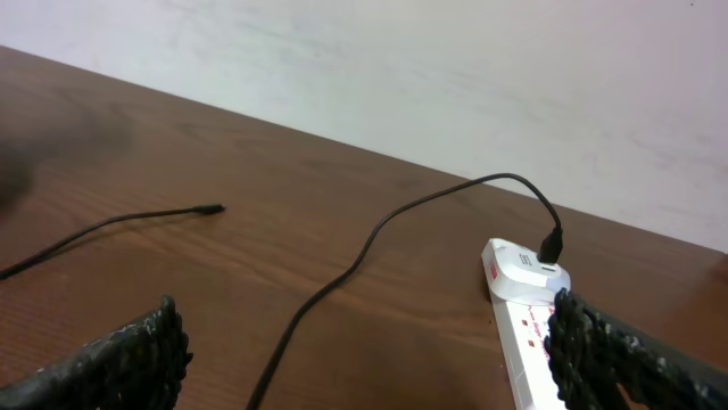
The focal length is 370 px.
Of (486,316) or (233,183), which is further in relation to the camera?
(233,183)

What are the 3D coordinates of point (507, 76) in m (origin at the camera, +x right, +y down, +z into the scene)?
(0.216, -0.185, 0.539)

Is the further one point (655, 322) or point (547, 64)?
point (547, 64)

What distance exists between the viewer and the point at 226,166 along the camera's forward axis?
469 mm

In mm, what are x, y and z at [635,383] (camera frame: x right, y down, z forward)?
(48, 32, 64)

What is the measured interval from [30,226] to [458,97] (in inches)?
20.97

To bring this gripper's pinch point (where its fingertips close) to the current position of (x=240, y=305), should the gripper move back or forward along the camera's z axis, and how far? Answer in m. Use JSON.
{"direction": "forward", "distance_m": 0.200}

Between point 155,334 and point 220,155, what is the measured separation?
441mm

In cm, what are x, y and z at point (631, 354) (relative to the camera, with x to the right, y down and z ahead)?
(5.0, 2.8, 6.8)

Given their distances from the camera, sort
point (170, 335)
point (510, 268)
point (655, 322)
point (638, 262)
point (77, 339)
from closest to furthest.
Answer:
point (170, 335) → point (77, 339) → point (510, 268) → point (655, 322) → point (638, 262)

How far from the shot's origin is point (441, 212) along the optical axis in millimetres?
494

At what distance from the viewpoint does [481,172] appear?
0.61m

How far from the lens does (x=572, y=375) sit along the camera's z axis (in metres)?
0.08

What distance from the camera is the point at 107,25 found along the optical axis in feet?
1.91

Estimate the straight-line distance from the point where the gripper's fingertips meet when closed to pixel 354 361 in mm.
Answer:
200

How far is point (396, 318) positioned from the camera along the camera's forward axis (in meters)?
0.32

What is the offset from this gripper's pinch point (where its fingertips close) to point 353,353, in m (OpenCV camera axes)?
(-0.006, 0.080, 0.187)

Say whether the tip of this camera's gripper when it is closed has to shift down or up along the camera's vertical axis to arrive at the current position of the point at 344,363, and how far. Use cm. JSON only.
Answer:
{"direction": "down", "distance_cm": 8.4}

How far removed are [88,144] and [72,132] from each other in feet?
0.13

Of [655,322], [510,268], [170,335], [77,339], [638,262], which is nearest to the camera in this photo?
[170,335]

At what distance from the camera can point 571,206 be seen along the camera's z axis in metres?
0.62

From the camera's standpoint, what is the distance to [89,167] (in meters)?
0.41

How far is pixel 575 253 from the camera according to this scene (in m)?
0.48

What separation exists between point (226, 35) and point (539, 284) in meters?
0.54

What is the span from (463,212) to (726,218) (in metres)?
0.46

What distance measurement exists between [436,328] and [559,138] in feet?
1.33
